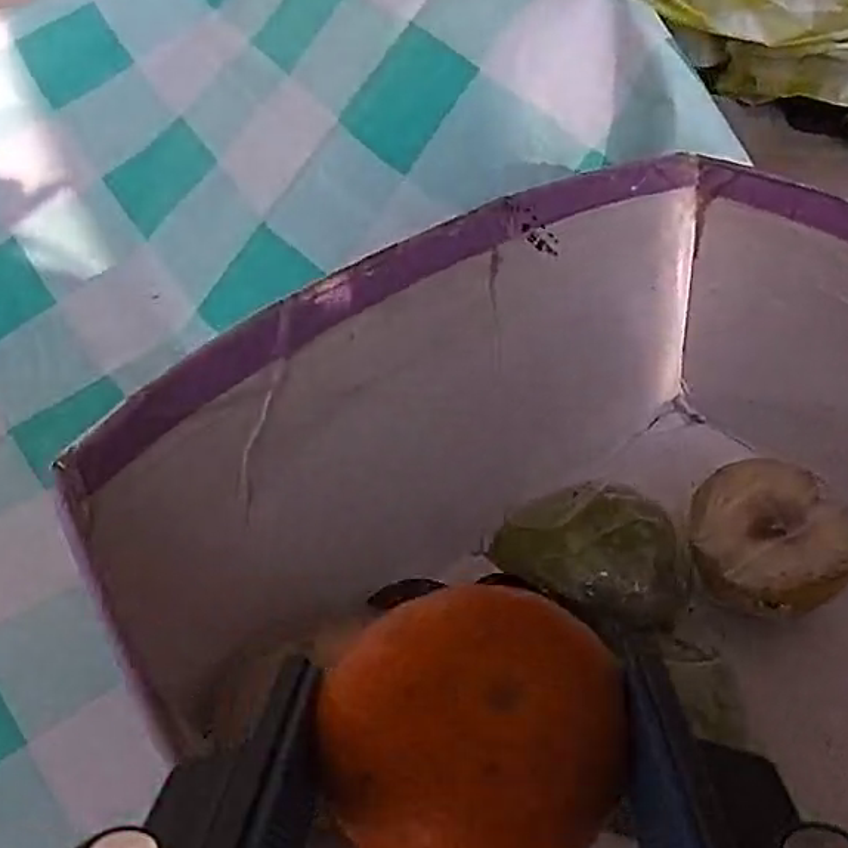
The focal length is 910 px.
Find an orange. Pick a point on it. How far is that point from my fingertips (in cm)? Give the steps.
Where the fingertips would meet: at (475, 695), depth: about 13.1 cm
Orange: at (476, 715), depth: about 10.1 cm
Ahead = object depth - fingertip depth = 10.1 - 13.1 = -3.0 cm
Right of the fingertips: about 0.0 cm
Down from the fingertips: about -0.5 cm
Distance = sqrt(ahead^2 + right^2 + down^2) = sqrt((-3.0)^2 + 0.0^2 + (-0.5)^2) = 3.0 cm
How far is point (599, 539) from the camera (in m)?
0.245
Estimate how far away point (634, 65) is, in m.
0.325
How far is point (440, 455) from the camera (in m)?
0.290
